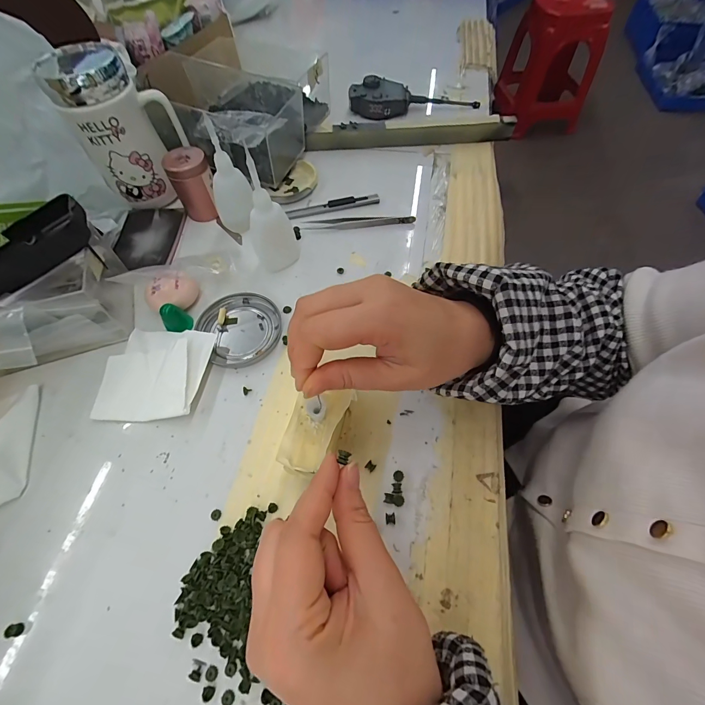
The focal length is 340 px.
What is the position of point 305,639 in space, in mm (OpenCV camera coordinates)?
(-17, 107, 127)

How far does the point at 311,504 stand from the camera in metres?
0.158

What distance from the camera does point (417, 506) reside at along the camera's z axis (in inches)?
9.78

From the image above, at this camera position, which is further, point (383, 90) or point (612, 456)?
point (383, 90)

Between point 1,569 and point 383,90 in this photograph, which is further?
point 383,90

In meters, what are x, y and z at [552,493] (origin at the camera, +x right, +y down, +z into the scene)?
(0.174, 0.123, 0.299)

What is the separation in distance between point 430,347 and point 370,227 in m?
0.241

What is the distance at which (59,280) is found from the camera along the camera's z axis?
311mm

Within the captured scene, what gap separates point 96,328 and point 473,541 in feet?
1.152

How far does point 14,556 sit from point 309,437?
223mm

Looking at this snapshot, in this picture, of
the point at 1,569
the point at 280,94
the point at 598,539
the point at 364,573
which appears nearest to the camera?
the point at 364,573

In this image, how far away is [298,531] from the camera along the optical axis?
0.149 m

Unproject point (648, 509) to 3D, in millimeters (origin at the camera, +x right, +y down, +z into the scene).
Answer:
(165, 87, 191)

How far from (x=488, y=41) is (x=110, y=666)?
3.035ft

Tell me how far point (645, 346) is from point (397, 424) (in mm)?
204

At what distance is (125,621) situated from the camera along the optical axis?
0.219 m

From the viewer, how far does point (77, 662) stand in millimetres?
211

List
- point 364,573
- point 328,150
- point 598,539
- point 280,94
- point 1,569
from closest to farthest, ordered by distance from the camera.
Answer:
point 364,573
point 598,539
point 1,569
point 280,94
point 328,150

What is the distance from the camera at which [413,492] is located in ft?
0.832

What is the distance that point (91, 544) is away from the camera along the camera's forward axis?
24.3 centimetres

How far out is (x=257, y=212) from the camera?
1.026 ft

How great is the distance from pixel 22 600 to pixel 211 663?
13.6cm

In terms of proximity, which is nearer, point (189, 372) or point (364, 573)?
point (364, 573)
